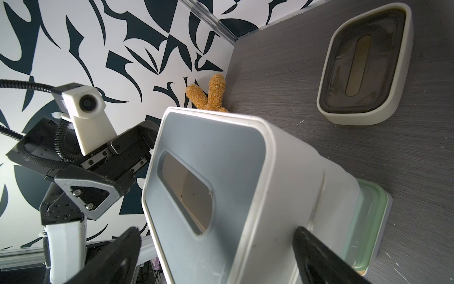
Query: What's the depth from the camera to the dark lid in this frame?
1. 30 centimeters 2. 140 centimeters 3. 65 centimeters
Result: 1.
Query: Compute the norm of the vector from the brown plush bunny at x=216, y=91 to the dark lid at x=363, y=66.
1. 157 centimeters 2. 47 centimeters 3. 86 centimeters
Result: 2.
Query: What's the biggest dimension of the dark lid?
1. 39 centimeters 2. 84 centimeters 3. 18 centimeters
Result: 3.
